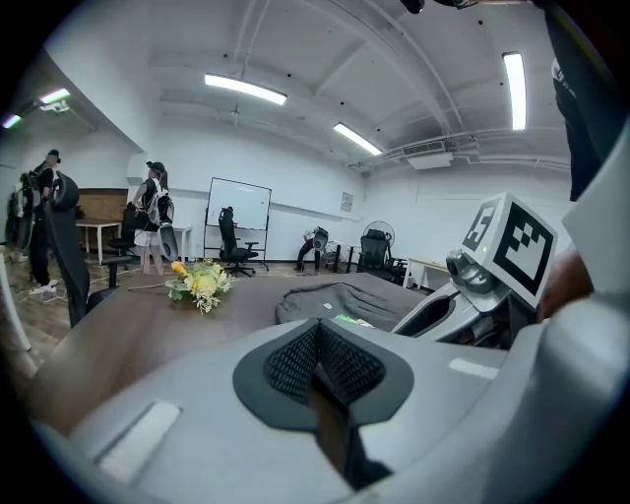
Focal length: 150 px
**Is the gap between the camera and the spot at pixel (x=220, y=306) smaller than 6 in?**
no

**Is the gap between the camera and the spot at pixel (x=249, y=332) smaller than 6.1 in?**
no

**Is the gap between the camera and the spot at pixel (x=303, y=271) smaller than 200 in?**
yes

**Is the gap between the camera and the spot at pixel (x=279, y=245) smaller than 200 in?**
yes

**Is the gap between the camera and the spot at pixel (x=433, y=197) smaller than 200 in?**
yes

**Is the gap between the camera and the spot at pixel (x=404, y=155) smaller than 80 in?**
no

